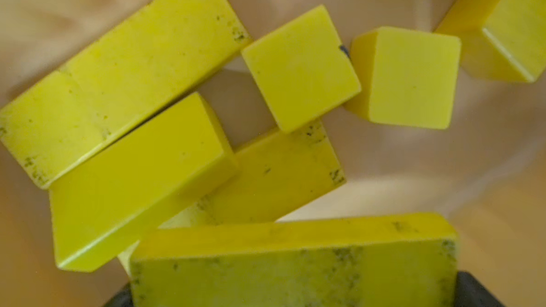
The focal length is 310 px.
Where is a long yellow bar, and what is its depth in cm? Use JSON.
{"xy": [232, 287], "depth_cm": 7.9}
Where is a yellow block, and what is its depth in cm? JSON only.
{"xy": [149, 61], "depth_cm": 11.0}
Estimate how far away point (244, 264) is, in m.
0.08
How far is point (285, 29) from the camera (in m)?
0.10
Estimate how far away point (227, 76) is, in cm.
12.8
